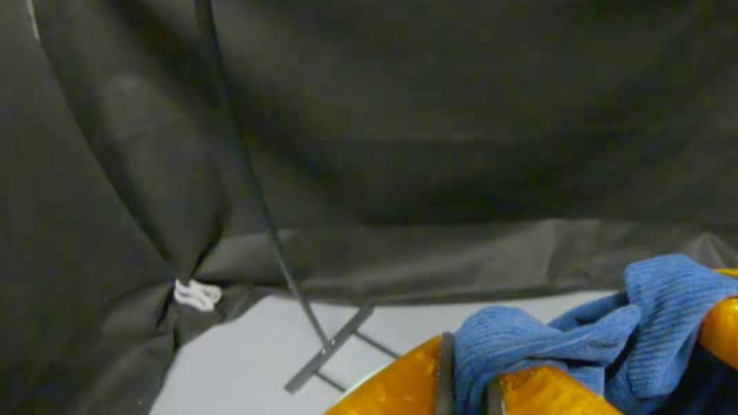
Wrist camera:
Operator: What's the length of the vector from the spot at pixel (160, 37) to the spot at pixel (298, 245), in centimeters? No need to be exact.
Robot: About 55 centimeters.
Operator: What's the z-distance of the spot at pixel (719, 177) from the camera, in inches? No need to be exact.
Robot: About 26 inches.
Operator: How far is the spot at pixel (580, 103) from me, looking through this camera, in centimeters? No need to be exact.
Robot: About 61 centimeters.
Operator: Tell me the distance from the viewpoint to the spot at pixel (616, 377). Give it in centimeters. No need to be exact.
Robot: About 13 centimeters.
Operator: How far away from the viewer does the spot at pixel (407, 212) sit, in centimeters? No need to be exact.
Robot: About 83 centimeters.
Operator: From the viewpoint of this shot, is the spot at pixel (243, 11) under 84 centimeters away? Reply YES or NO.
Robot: YES.
